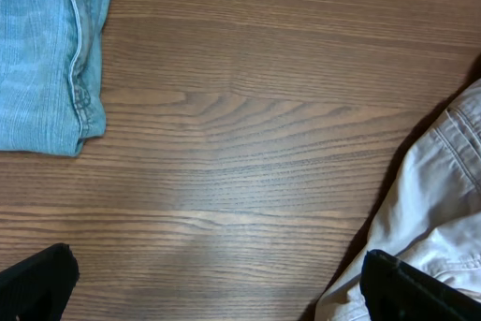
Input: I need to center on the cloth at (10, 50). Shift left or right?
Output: Left!
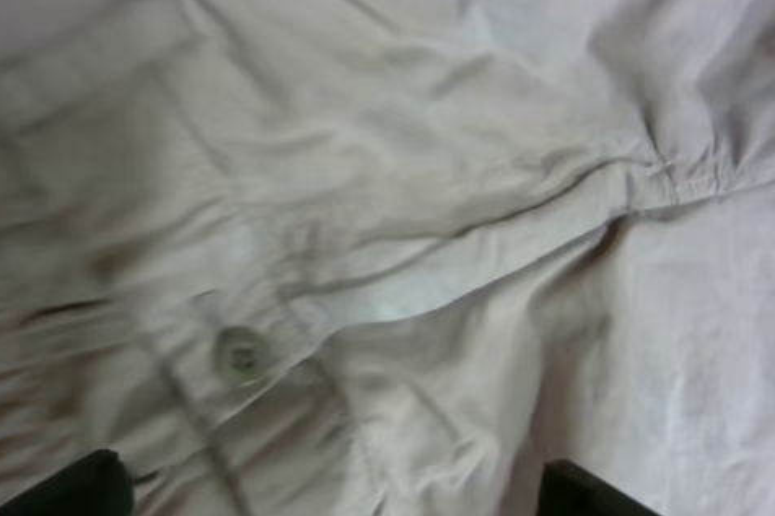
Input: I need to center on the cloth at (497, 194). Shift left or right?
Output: Right!
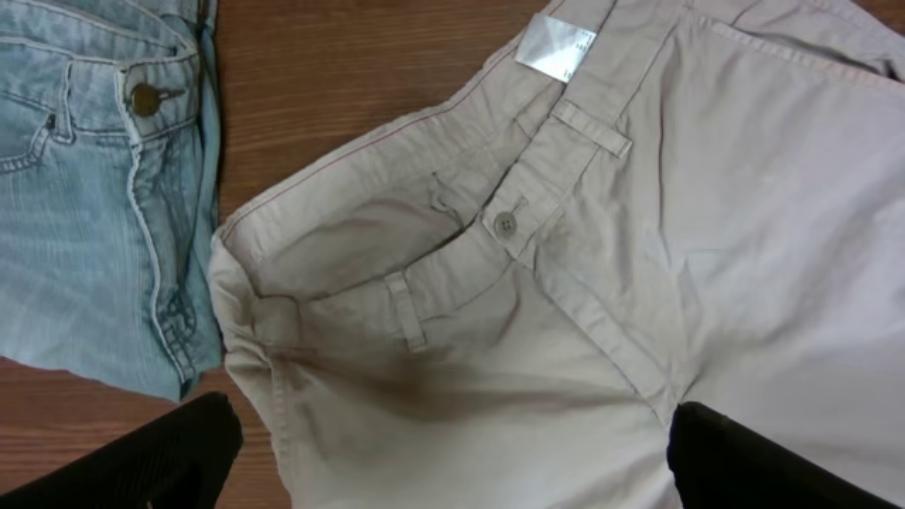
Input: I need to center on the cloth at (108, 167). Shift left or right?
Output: Left!
